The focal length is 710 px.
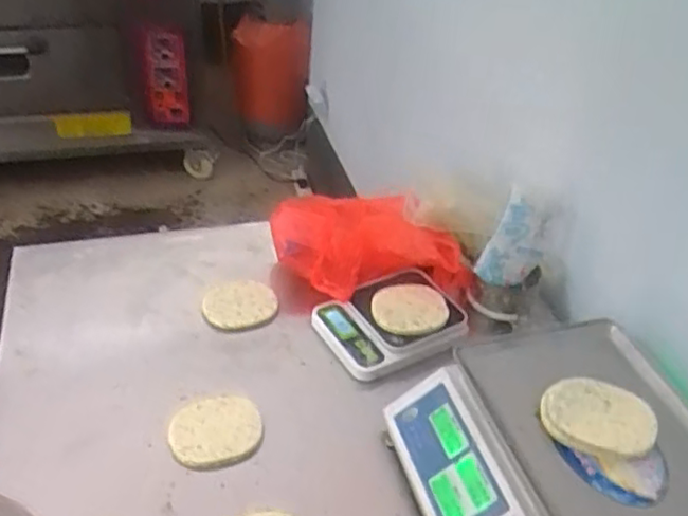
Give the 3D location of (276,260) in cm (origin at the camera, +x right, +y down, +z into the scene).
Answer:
(-10.9, 0.4, 114.8)

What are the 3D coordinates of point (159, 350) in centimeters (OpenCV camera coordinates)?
(-25.7, 12.9, 98.6)

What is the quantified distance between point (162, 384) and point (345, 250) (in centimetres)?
33.4

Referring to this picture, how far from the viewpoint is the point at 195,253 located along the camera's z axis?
117.0cm

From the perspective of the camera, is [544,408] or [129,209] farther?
[129,209]

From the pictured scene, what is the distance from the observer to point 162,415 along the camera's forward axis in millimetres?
888

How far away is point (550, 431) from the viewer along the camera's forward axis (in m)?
0.77

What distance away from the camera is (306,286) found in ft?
3.63

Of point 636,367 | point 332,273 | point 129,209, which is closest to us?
point 636,367

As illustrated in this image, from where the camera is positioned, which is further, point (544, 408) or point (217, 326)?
point (217, 326)

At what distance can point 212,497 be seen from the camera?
800mm

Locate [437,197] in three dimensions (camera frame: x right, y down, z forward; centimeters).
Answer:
(15.3, -10.0, 115.9)

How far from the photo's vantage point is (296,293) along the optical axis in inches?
44.32

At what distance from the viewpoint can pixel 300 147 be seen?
2.94m

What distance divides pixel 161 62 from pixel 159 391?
2.09 m

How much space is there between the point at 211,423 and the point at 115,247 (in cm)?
45.1

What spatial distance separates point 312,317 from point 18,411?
40.8 centimetres

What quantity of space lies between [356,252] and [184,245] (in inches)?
12.24

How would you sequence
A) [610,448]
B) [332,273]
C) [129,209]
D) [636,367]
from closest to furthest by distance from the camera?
[610,448] → [636,367] → [332,273] → [129,209]

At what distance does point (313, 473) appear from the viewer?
845 millimetres

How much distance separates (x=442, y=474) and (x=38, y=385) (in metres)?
0.52

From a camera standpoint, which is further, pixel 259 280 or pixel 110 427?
pixel 259 280

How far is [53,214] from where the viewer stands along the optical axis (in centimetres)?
273.2
